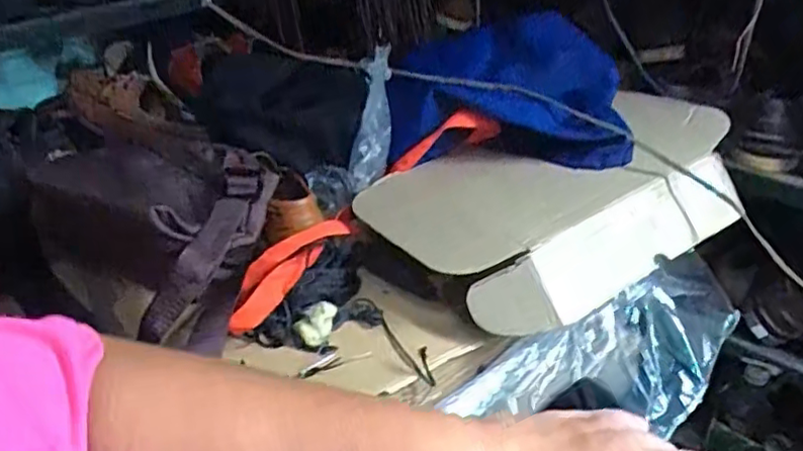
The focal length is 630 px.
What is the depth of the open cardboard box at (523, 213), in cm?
63.1
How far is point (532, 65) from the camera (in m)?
0.676
